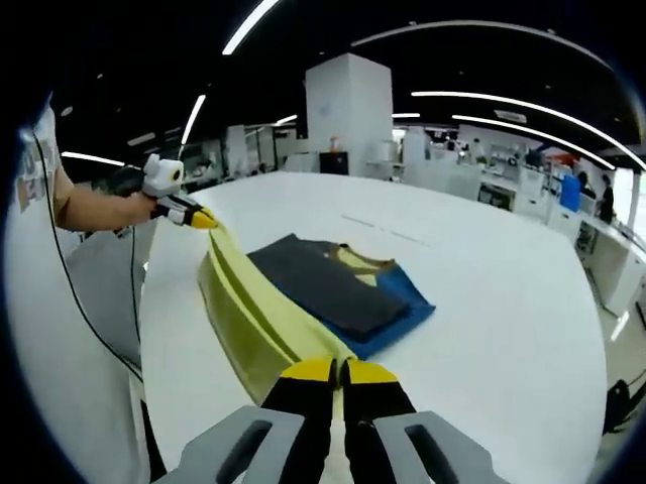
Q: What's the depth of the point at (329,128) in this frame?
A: 2.812 m
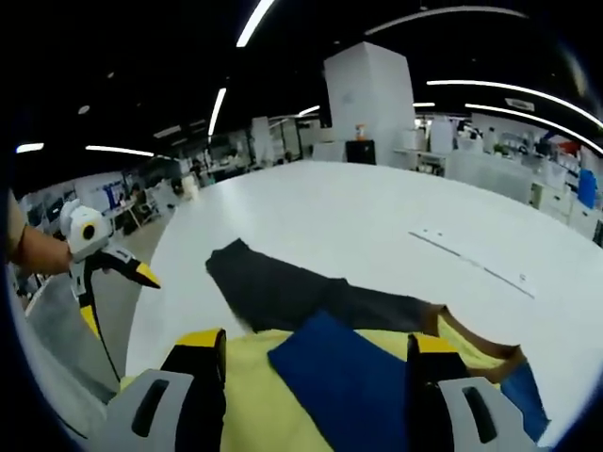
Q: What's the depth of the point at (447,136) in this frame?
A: 1.616 m
